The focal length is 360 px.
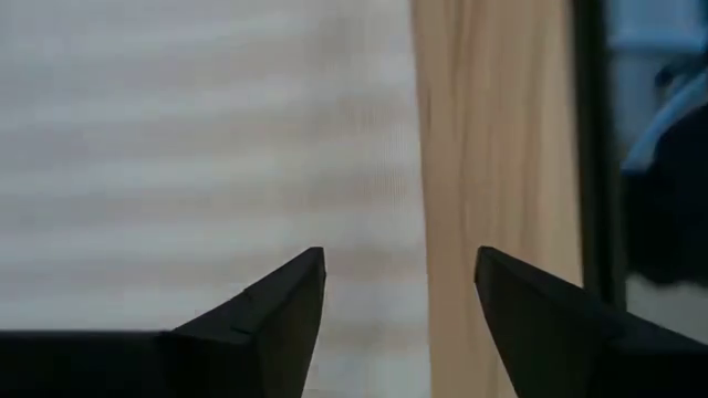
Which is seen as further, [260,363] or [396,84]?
[396,84]

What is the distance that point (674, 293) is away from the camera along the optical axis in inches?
6.55

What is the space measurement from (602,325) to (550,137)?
125 mm

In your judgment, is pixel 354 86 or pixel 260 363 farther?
pixel 354 86

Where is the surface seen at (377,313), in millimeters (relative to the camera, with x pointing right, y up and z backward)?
(10, -54, -174)

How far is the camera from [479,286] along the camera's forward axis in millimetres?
104

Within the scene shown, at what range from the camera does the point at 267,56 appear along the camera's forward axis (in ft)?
0.559

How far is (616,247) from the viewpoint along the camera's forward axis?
165 mm

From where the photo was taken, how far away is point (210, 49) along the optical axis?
17.2 centimetres

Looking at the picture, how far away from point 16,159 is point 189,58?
0.105 meters

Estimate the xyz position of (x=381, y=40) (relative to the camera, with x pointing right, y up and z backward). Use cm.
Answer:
(1.1, 7.6, -16.7)

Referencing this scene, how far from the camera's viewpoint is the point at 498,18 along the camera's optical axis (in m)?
0.163

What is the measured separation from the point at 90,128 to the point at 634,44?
262 millimetres

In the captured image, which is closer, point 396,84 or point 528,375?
point 528,375

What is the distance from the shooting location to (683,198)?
0.163 meters

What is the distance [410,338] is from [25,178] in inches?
8.31

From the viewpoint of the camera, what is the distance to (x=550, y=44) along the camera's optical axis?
0.532ft

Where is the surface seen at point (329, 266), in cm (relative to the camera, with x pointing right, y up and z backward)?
(-1.4, -3.1, -17.4)

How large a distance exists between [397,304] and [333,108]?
99 millimetres

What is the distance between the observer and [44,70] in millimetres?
178

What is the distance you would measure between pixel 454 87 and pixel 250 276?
0.438 feet
